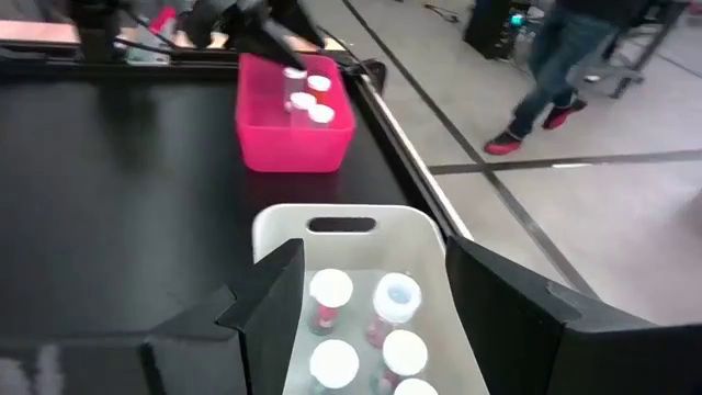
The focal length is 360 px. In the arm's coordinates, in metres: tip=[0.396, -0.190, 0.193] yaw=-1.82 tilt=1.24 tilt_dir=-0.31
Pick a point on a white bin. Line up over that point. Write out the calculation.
White bin: at (274, 224)
Going straight down, the gripper lands: below the image
Error right in the image ≈ -0.047 m
Error up in the image ≈ 0.121 m
Image right, in the arm's axes = (cos(yaw), sin(yaw)) = (cos(-1.82), sin(-1.82)) = (-0.247, -0.969)
Image up, in the arm's axes = (-sin(yaw), cos(yaw)) = (0.969, -0.247)
Move = error right × image right + error up × image up = -0.047 × (-0.247, -0.969) + 0.121 × (0.969, -0.247) = (0.129, 0.016) m
Goal = tip + move = (0.396, -0.190) + (0.129, 0.016) = (0.525, -0.174) m
Distance to move = √(0.129² + 0.016²) = 0.130 m
Lined up to begin with (within 0.02 m)? 0.130 ≥ 0.02, so no
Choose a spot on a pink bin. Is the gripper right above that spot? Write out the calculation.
Pink bin: at (292, 148)
Going straight down, the gripper lands: below the image
Error right in the image ≈ -0.050 m
Error up in the image ≈ 0.258 m
Image right, in the arm's axes = (cos(yaw), sin(yaw)) = (cos(-1.82), sin(-1.82)) = (-0.247, -0.969)
Image up, in the arm's axes = (-sin(yaw), cos(yaw)) = (0.969, -0.247)
Move = error right × image right + error up × image up = -0.050 × (-0.247, -0.969) + 0.258 × (0.969, -0.247) = (0.262, -0.015) m
Goal = tip + move = (0.396, -0.190) + (0.262, -0.015) = (0.658, -0.205) m
Distance to move = √(0.262² + (-0.015)²) = 0.262 m
Lined up (within 0.02 m)? 0.262 ≥ 0.02, so no
